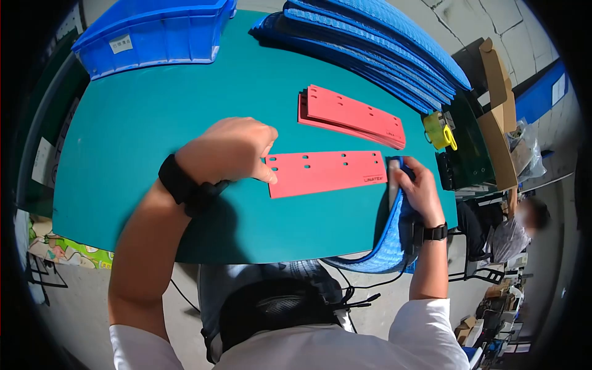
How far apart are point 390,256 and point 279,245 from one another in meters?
0.20

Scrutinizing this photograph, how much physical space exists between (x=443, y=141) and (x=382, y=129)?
245 millimetres

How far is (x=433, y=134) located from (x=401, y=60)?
0.744 ft

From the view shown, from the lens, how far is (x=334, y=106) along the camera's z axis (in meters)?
0.30

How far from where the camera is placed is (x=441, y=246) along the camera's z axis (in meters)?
0.25

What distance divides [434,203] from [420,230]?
5.1 cm

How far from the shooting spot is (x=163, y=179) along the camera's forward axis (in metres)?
0.13

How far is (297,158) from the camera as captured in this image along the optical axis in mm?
282

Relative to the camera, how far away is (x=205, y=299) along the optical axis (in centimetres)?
33.0

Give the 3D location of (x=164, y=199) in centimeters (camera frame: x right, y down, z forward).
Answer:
(-11.3, 1.1, 12.7)

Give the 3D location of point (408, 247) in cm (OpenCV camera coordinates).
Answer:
(19.4, 10.9, 29.1)

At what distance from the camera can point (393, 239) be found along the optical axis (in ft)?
0.95

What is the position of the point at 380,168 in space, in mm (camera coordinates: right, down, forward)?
(148, -34, 334)

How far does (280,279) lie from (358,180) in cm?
28.2

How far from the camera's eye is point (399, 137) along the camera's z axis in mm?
343

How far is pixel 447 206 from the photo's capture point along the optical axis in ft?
1.38

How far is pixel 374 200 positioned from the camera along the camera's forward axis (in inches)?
12.49

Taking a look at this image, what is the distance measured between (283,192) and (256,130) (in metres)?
0.10
